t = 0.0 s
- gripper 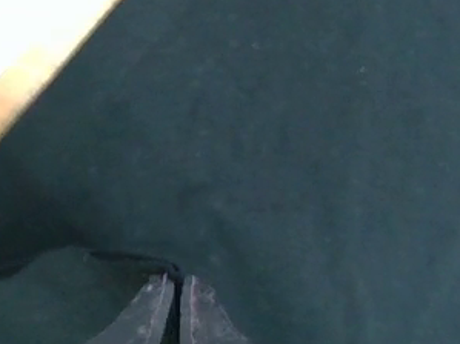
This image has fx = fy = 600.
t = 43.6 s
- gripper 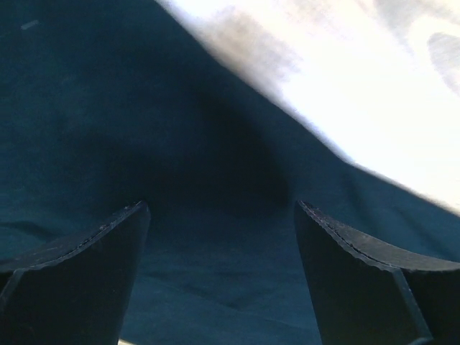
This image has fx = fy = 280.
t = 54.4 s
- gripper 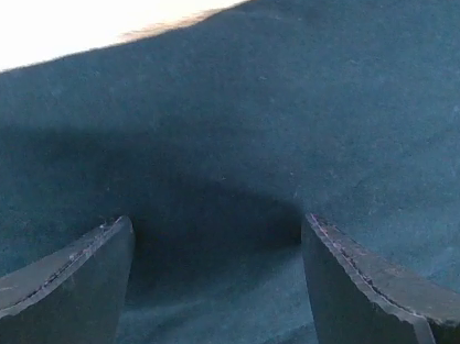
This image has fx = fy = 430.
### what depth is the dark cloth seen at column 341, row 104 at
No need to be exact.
146 millimeters.

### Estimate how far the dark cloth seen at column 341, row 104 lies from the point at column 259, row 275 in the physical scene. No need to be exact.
73 millimeters.

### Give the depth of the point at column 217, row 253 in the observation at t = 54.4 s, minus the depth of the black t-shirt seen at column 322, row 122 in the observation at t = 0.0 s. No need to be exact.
-118 millimeters.

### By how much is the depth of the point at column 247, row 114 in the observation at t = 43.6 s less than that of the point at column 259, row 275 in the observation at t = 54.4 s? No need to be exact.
29 millimeters.

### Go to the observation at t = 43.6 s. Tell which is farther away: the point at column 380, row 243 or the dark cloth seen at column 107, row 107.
The dark cloth seen at column 107, row 107.

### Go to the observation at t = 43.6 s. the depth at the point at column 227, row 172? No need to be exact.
152 millimeters.

